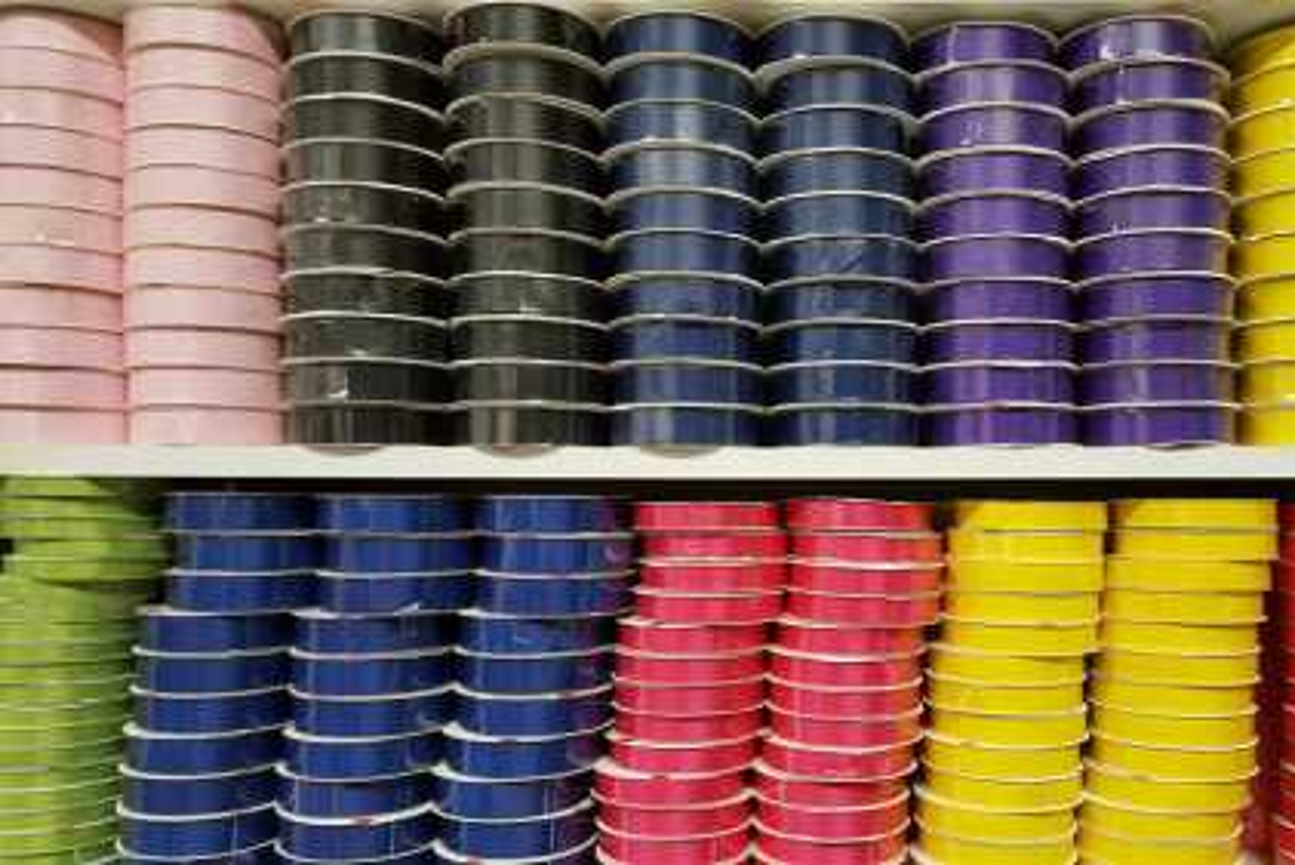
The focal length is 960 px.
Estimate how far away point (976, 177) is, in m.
0.516
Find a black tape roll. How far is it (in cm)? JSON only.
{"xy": [364, 337], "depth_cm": 49.7}
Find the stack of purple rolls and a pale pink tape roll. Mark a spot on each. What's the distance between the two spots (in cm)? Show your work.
Stack of purple rolls: at (1151, 232), depth ≈ 50.8 cm
Pale pink tape roll: at (201, 309), depth ≈ 50.9 cm
Difference across the image ≈ 50.4 cm
Depth difference = 50.9 - 50.8 = 0.1 cm
Total distance = √(difference across the image² + depth difference²) = √(50.4² + 0.1²) = 50.4 cm
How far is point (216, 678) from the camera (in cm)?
50.8
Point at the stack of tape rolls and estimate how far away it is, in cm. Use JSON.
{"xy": [364, 229], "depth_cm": 49.8}
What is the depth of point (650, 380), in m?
0.505
